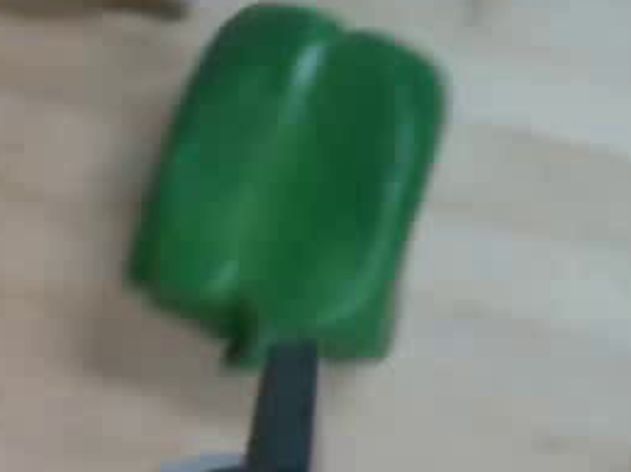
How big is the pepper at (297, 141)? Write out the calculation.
Actual span: about 8.4 cm
Edges: (245, 363), (328, 15)
Span in pixels = sqrt((328 - 245)^2 + (363 - 15)^2) = 358 px
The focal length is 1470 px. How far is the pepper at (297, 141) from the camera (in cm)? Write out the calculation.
Distance from the camera = focal length * actual span / span in pixels = 1470 * 8.4 / 358 = 34.5 cm
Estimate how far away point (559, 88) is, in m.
0.384
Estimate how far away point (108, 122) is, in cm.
38.1
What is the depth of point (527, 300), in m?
0.375
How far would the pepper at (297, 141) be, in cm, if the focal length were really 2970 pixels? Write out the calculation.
Distance from the camera = focal length * actual span / span in pixels = 2970 * 8.4 / 358 = 69.7 cm
